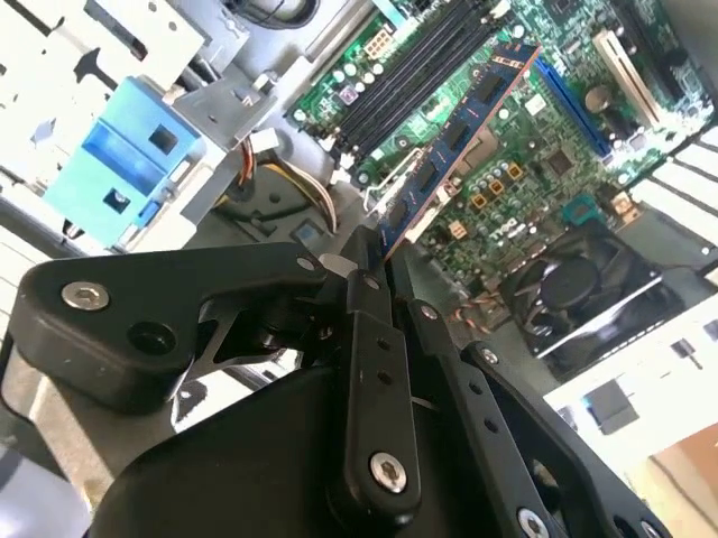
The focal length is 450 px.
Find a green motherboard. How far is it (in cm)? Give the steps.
Location: (532, 179)
Edge pixels: (470, 58), (636, 217)
Span in pixels = √((636 - 470)² + (217 - 58)²) = 230 px
Physical span ≈ 18.5 cm
Distance from the camera = focal length × physical span / span in pixels = 450 × 18.5 / 230 = 36.2 cm
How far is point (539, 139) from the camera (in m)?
0.361
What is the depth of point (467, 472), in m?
0.072
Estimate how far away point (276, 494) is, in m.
0.060
